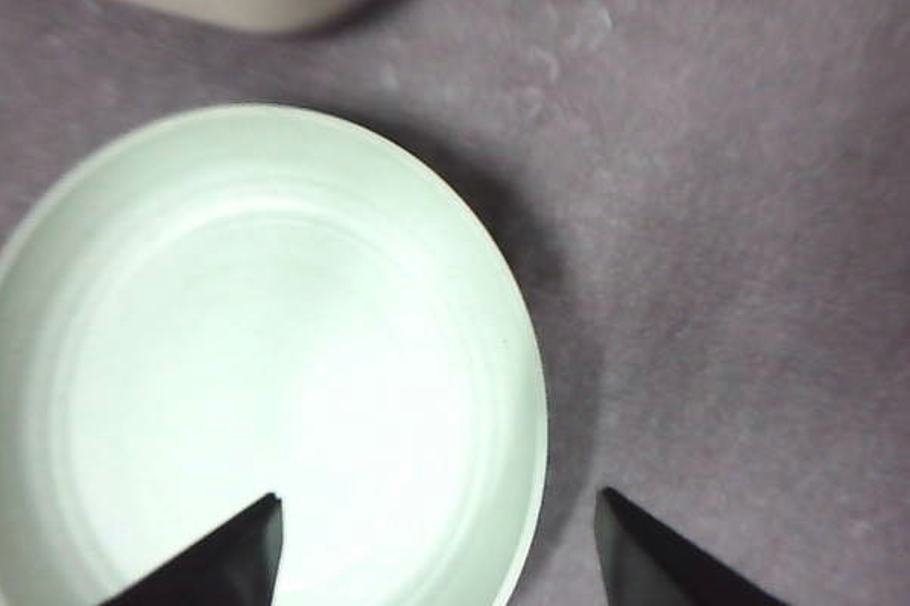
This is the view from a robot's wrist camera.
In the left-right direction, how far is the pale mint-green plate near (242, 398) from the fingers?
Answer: left 2.6 in
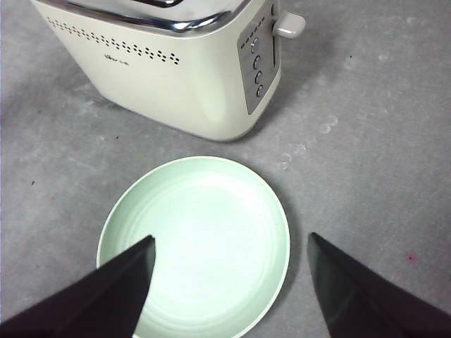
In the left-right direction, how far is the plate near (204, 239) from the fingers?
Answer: left 1.2 in
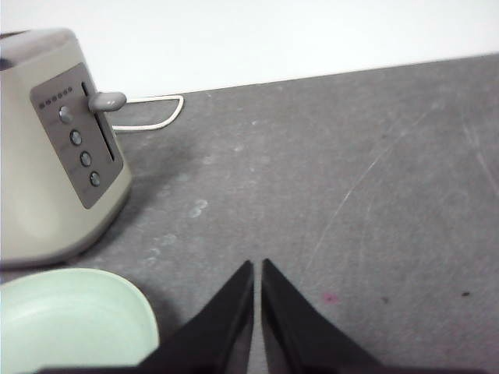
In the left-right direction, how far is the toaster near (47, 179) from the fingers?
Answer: left 6.6 in
